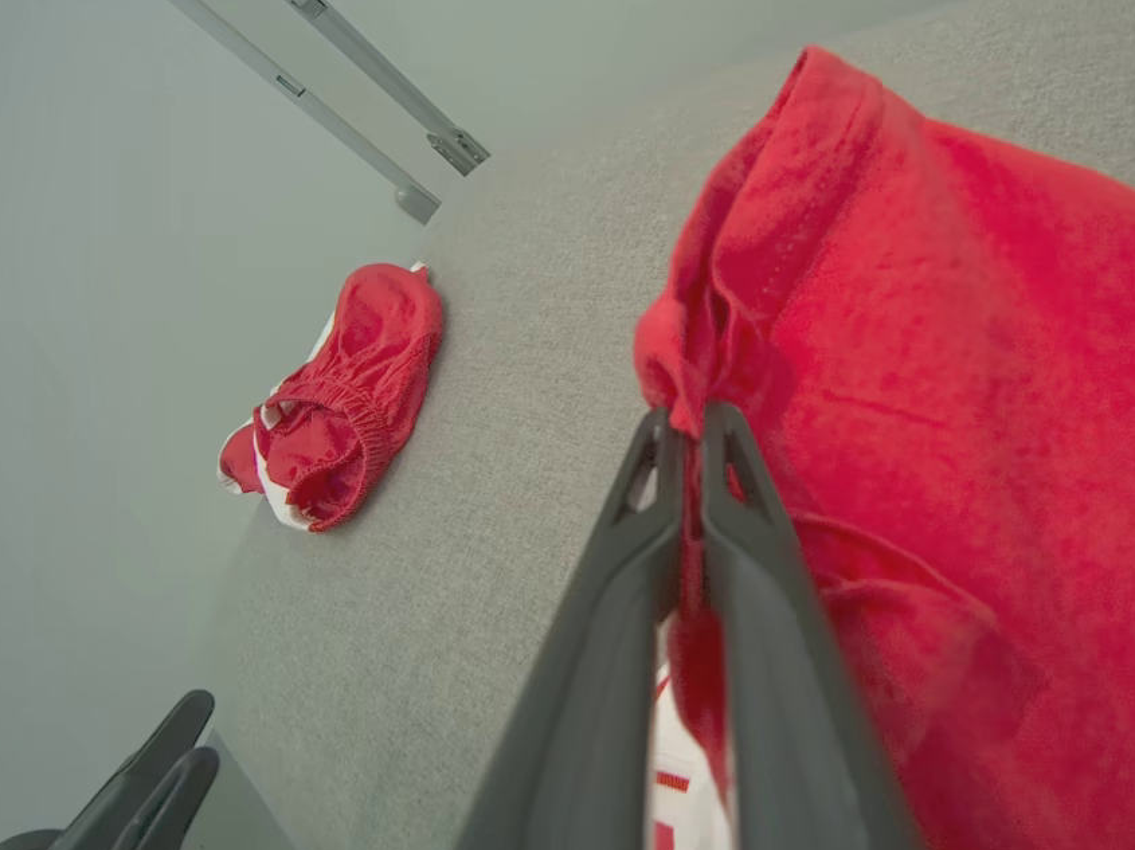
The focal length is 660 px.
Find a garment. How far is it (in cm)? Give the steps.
Location: (312, 450)
Edge pixels: (270, 503), (432, 287)
Size in the image = √((432 − 270)² + (503 − 287)²) = 270 px
Actual size ≈ 17.4 cm
Distance = focal length × actual size / size in the image = 660 × 17.4 / 270 = 42.5 cm
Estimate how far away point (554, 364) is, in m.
0.356
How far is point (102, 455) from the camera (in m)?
0.794
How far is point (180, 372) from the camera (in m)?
0.856
